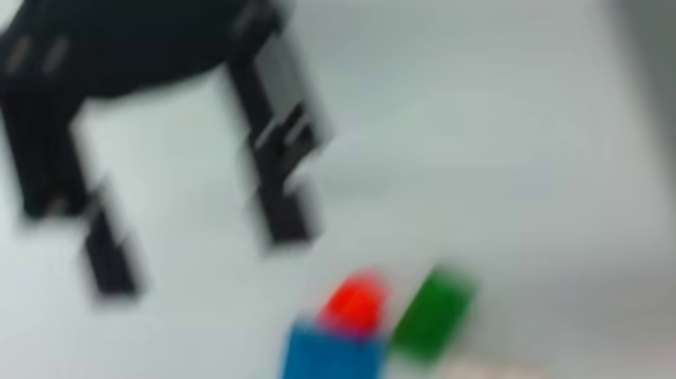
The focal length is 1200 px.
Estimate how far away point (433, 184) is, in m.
0.425
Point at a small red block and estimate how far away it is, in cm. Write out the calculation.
Position in the image: (353, 304)
Opposite edges: (347, 333), (358, 274)
Size in the image = √((358 − 347)² + (333 − 274)²) = 60 px
True size ≈ 2.1 cm
Distance = focal length × true size ÷ size in the image = 1200 × 2.1 ÷ 60 = 42.0 cm
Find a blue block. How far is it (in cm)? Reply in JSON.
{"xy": [332, 372], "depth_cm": 38.4}
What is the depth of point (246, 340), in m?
0.403
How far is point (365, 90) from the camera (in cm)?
45.1
